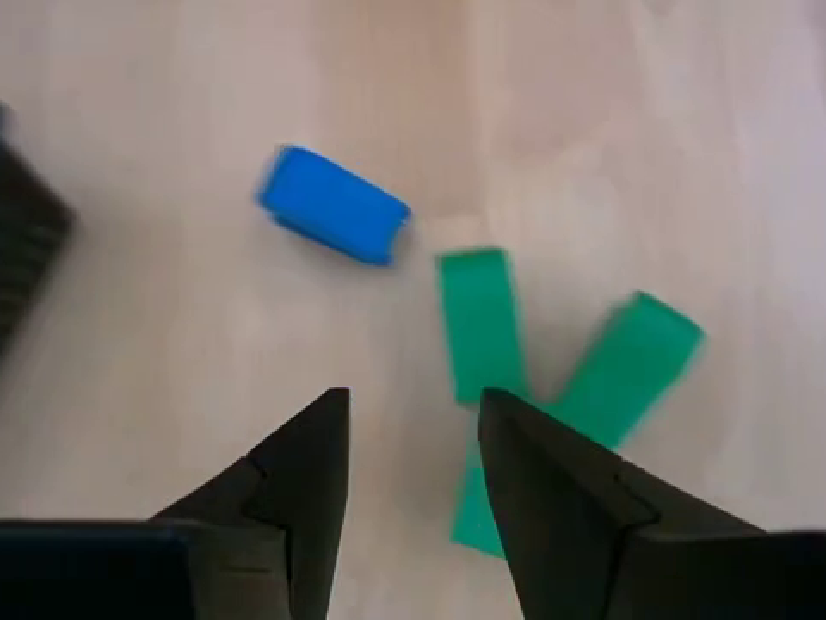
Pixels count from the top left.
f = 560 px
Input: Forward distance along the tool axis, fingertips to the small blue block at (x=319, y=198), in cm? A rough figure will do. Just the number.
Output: 5
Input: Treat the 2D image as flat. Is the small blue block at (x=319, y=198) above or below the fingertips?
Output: above
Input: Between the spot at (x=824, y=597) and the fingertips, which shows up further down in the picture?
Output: the spot at (x=824, y=597)
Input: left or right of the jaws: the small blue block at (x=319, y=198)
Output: left
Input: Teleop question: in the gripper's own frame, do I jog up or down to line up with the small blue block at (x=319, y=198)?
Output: up
